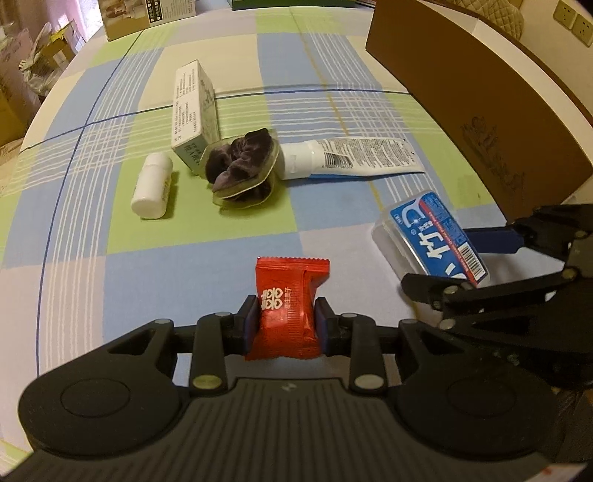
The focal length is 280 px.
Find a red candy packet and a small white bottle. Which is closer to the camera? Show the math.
Red candy packet: at (289, 297), depth: about 14.4 cm
Small white bottle: at (152, 187), depth: about 17.8 cm
Depths: 14.4 < 17.8
Answer: red candy packet
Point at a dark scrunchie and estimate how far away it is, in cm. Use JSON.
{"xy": [241, 171], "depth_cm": 17.0}
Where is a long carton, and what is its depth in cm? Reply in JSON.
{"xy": [193, 108], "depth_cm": 19.3}
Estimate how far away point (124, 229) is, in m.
0.19
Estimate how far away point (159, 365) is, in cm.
6.8
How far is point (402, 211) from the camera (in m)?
0.17
